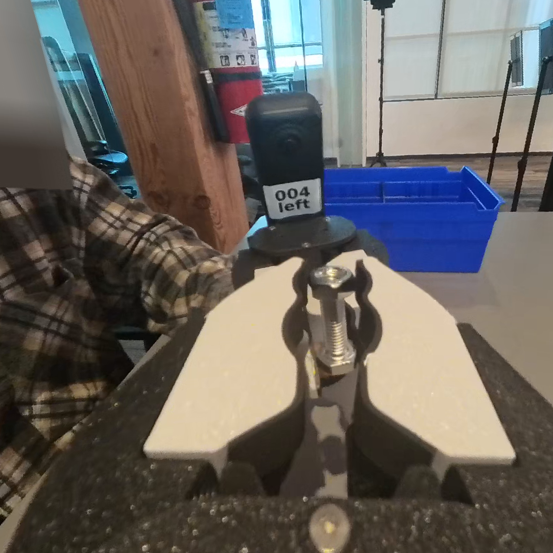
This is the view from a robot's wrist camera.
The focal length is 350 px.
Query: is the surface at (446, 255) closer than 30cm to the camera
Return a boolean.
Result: False
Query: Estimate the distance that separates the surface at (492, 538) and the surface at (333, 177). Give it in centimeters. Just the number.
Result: 62.4
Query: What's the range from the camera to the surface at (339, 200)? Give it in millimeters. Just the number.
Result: 629
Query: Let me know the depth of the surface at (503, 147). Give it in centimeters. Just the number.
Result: 417.1
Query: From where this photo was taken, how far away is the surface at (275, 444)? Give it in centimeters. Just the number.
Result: 6.9
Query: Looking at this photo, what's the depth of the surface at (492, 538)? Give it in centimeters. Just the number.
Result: 4.3
